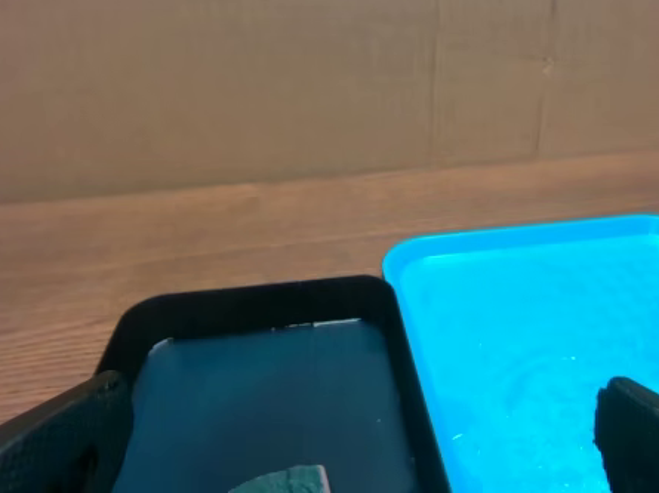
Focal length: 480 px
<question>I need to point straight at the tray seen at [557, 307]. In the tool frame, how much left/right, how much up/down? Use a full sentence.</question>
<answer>The alignment correction needed for the tray seen at [557, 307] in the tool frame is 14.9 cm to the right and 14.8 cm down.</answer>
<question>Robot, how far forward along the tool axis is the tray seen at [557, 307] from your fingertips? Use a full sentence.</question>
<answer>The tray seen at [557, 307] lies ahead of the gripper tips, along the gripper axis, by 23.8 cm.</answer>
